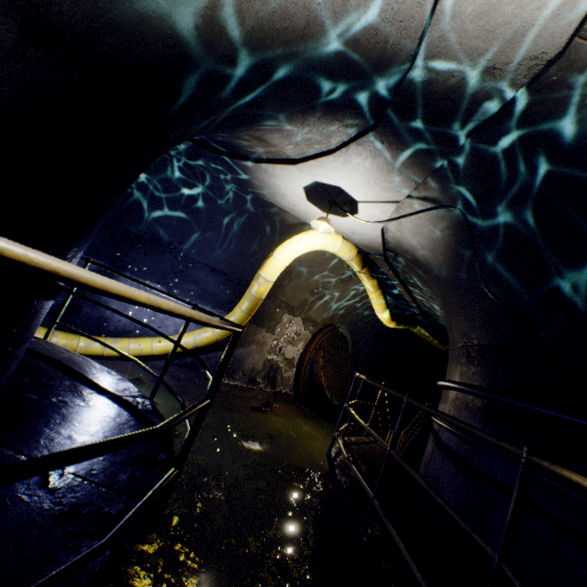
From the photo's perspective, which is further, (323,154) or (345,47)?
(323,154)

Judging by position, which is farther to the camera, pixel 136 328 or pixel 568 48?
pixel 136 328

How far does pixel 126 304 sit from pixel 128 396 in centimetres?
439

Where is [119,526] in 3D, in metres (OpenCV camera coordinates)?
(-0.74, 0.99, 1.25)

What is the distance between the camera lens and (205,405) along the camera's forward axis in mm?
1869

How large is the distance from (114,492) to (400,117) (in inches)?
153

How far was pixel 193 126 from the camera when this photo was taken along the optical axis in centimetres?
267

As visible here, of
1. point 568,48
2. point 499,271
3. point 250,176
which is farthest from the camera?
point 250,176

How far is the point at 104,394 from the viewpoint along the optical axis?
123 inches

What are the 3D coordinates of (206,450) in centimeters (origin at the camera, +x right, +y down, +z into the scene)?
(-150, 272, 508)

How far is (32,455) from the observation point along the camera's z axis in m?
1.85

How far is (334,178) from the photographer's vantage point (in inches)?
172

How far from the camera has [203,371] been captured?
7.27 m

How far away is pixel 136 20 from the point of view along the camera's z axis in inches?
65.9

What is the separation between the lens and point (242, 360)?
7.78 metres

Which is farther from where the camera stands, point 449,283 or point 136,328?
point 136,328

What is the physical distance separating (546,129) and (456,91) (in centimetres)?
82

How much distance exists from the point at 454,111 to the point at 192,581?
190 inches

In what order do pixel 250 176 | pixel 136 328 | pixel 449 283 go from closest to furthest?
pixel 449 283 < pixel 250 176 < pixel 136 328

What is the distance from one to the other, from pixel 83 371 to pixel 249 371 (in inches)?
190

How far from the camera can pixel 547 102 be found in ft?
7.63

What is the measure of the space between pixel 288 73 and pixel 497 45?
158 centimetres

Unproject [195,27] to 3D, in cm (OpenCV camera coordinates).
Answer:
(-63, -171, 189)
